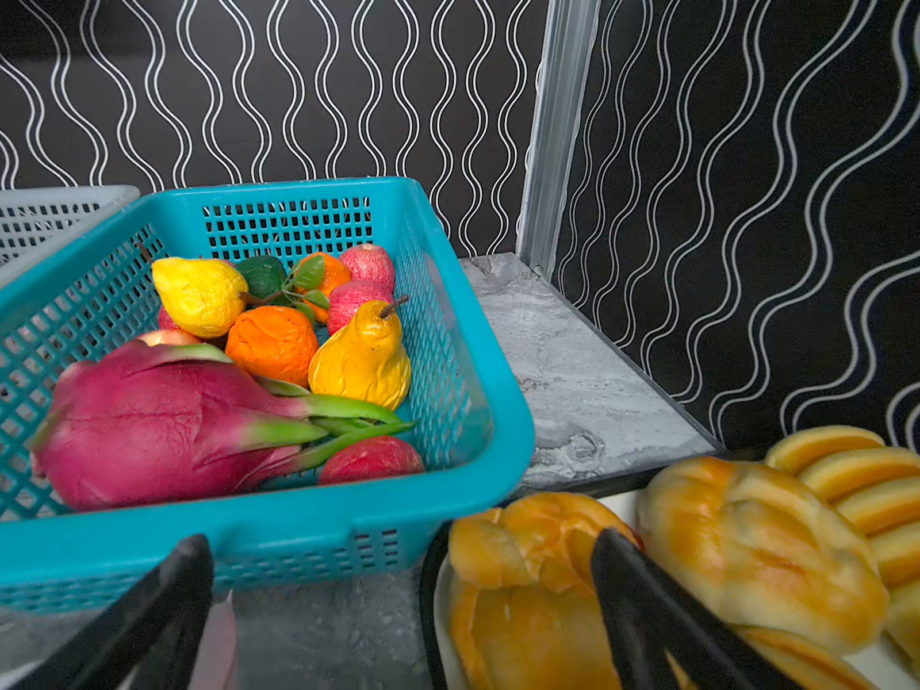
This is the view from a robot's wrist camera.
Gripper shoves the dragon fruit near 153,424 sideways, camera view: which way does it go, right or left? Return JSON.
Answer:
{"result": "left"}
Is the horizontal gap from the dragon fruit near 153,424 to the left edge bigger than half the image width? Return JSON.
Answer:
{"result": "no"}
